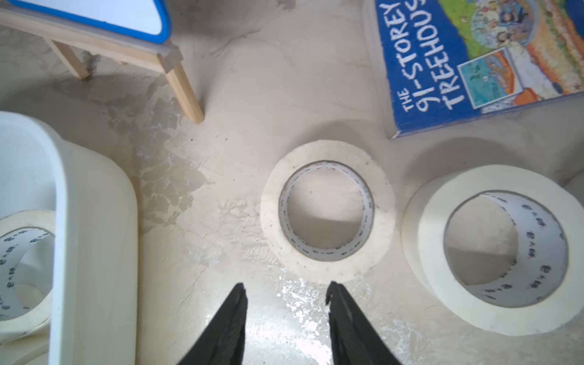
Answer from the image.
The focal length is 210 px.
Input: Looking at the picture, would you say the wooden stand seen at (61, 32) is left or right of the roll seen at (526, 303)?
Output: left
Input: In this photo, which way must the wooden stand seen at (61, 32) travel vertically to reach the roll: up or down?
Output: down
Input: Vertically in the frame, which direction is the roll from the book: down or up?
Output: down
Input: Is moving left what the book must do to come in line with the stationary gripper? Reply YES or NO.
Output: YES
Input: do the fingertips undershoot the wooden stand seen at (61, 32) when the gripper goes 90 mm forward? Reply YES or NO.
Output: YES
